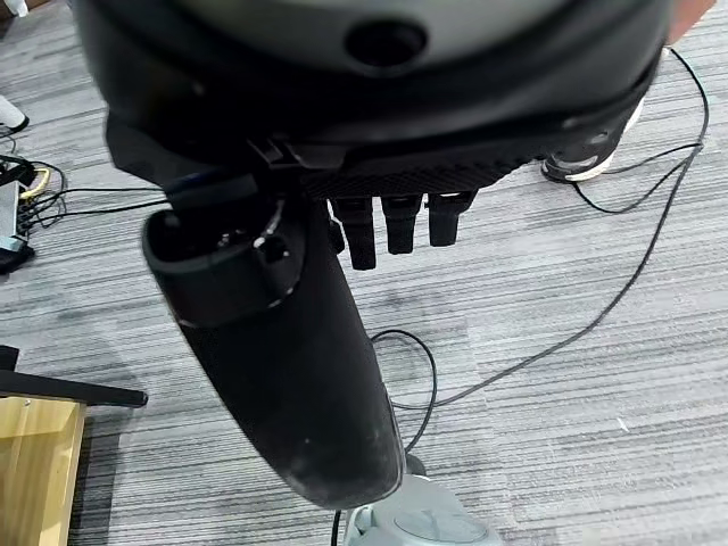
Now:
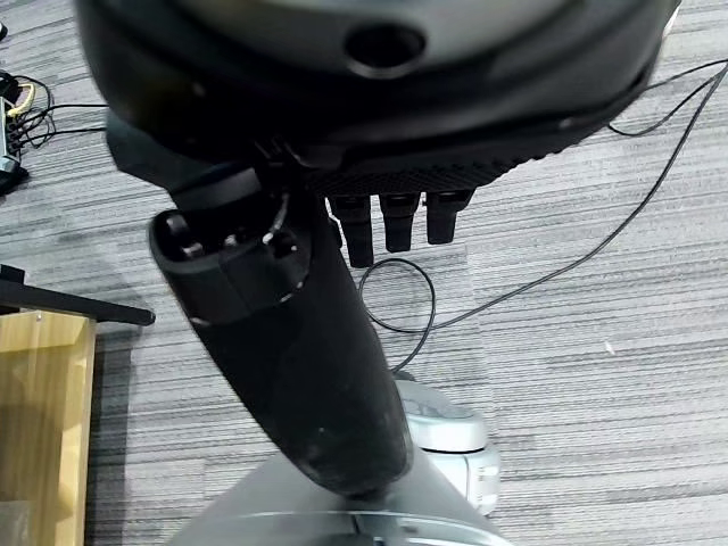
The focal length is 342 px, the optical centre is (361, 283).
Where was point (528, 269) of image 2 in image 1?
[529, 341]
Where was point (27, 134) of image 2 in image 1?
[38, 215]
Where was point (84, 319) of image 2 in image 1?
[74, 403]
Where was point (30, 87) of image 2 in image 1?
[45, 171]
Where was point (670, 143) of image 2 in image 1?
[652, 219]
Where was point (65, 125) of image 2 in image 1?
[76, 207]
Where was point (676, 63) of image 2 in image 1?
[648, 146]
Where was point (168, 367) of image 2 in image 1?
[158, 455]
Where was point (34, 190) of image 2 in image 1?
[39, 268]
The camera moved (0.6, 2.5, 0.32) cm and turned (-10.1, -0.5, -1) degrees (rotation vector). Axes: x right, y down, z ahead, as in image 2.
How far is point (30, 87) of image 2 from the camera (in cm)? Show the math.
Same point in image 1: (45, 171)
Lens distortion: small
Without the rotation = (45, 171) rotated by (10.1, 0.5, 1) degrees = (28, 95)
Disparity in y = 95 - 87 = 8 px, too small to triangulate
Depth ≈ 82.6 cm
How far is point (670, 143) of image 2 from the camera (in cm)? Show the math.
Same point in image 1: (652, 219)
Lens distortion: small
Without the rotation = (652, 219) rotated by (10.1, 0.5, 1) degrees = (674, 159)
Disparity in y = 159 - 143 = 16 px
Pixels from centre = 159 - 283 = -124 px
Depth = (focal length · move down - pixels from centre · move ahead) / disparity = (342 · 2.5 - (-124) · 0.32) / 16 = (855 - (-39.68)) / 16 = 894.68 / 16 = 55.9 cm
